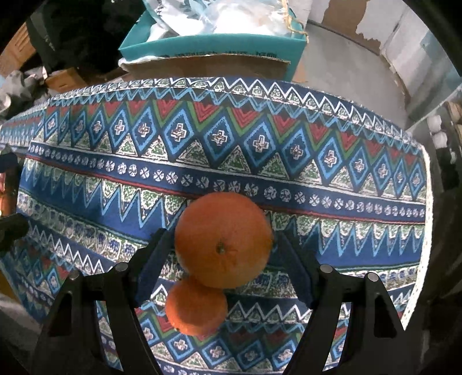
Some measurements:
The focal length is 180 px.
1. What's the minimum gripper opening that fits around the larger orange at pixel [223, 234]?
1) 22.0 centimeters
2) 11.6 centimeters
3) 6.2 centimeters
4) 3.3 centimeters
3)
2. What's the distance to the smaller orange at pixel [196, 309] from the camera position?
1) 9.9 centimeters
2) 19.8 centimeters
1)
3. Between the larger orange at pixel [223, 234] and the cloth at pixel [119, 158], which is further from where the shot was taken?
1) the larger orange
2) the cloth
2)
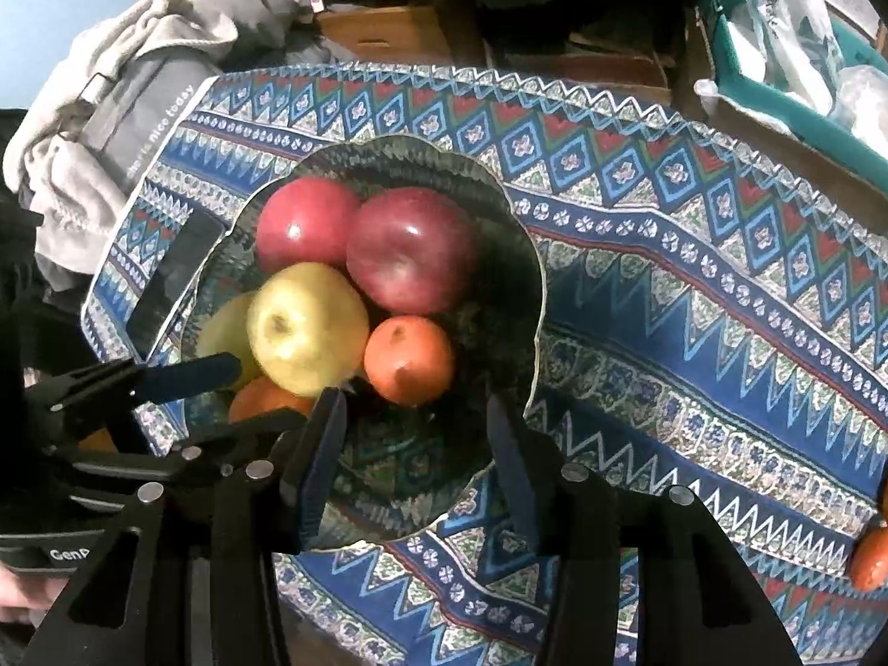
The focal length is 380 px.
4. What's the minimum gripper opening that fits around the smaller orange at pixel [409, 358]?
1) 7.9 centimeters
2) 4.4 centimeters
2)
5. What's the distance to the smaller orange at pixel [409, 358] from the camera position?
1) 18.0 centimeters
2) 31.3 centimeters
1)
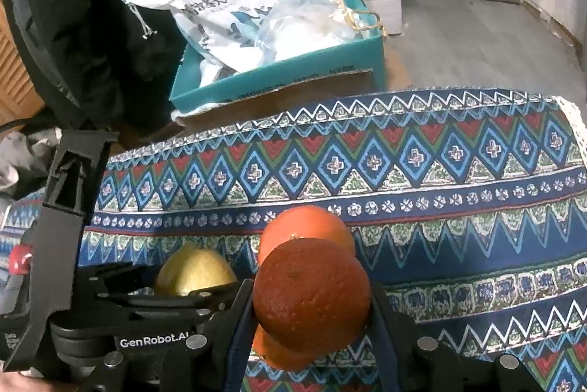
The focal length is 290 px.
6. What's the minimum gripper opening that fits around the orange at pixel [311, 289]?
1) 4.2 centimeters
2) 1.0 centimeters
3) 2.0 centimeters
1)
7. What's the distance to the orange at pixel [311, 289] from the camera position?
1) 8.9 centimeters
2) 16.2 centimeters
1)
